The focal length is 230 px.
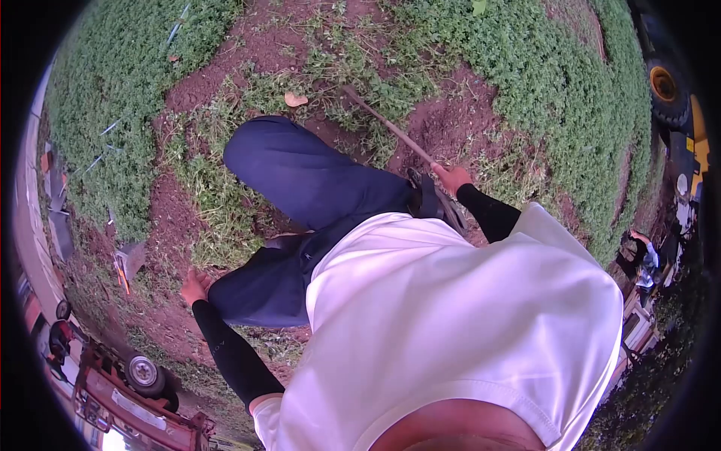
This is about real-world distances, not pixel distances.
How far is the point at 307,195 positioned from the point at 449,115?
66.0 centimetres

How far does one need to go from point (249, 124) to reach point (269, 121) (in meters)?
0.038

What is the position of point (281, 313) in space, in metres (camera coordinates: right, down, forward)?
(-0.194, 0.206, 0.477)

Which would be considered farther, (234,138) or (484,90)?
(484,90)

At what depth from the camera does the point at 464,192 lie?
51.2 cm

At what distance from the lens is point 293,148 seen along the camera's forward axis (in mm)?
340

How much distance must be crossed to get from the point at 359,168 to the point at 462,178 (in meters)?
0.298

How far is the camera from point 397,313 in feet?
0.678

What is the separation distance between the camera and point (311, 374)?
0.193 meters

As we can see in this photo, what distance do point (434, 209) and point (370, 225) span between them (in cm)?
11.5

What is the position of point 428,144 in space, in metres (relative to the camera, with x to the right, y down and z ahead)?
(0.222, -0.282, 0.775)

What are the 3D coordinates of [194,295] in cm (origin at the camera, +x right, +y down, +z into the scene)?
(-41.1, 17.4, 41.9)

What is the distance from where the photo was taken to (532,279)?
14.9cm

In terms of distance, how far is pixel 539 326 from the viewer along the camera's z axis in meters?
0.116

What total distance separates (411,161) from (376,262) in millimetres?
608

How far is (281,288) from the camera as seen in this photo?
0.481 m

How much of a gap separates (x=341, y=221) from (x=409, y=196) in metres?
0.153

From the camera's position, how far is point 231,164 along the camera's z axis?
354mm

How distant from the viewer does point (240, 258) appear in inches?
33.25
